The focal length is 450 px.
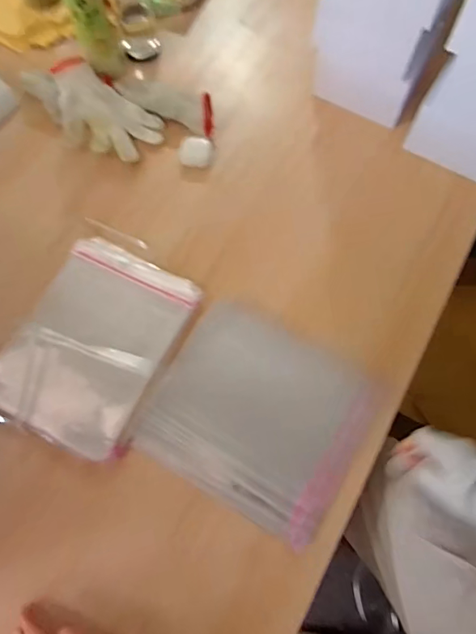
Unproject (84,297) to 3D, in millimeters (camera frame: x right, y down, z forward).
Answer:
(-206, -26, 606)

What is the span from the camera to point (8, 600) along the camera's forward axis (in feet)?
1.65

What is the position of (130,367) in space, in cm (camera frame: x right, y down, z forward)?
(-13.8, 6.5, 58.1)

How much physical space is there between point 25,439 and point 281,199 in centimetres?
48.2

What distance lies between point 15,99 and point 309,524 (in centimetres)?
78.4

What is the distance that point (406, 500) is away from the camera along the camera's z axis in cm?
56.9

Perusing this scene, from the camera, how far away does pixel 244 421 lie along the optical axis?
22.94 inches

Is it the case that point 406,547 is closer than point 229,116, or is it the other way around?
point 406,547

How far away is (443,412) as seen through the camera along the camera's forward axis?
3.650ft

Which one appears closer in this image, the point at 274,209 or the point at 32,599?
the point at 32,599

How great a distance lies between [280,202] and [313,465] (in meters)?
0.38

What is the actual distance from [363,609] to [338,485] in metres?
0.88

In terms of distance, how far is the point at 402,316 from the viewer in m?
0.61

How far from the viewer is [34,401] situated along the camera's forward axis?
0.56m

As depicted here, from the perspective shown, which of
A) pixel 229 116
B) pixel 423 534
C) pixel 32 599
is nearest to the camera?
pixel 32 599

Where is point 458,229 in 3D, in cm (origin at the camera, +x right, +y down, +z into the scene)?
(32.7, -13.0, 67.1)

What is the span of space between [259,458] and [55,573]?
267mm

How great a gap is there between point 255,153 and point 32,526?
603mm

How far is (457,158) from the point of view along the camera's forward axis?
2.227 feet

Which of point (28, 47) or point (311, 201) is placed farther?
point (28, 47)

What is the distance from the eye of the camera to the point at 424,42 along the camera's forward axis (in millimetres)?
602

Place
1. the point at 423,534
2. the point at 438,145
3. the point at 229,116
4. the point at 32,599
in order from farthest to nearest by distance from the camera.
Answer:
the point at 229,116
the point at 438,145
the point at 423,534
the point at 32,599

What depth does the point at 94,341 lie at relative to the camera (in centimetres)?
58.9
